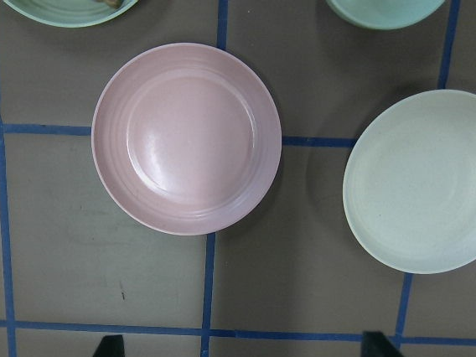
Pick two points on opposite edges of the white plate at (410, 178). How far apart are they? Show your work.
Actual size ≈ 19.4 cm
Opposite edges: (409, 97), (409, 271)
Apparent size = 271 - 97 = 174 px
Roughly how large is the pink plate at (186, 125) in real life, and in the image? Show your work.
Actual size ≈ 20.4 cm
Opposite edges: (186, 43), (186, 234)
Apparent size = 234 - 43 = 191 px
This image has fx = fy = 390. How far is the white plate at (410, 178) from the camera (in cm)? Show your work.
Depth = focal length * actual size / apparent size = 390 * 19.4 / 174 = 43.5 cm
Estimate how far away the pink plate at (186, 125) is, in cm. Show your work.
Depth = focal length * actual size / apparent size = 390 * 20.4 / 191 = 41.7 cm
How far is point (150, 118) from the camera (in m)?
0.429
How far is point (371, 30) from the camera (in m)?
0.410
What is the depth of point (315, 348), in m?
0.492
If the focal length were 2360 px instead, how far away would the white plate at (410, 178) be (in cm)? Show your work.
Depth = focal length * actual size / apparent size = 2360 * 19.4 / 174 = 263.1 cm
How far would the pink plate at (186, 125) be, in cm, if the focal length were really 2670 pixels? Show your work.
Depth = focal length * actual size / apparent size = 2670 * 20.4 / 191 = 285.2 cm
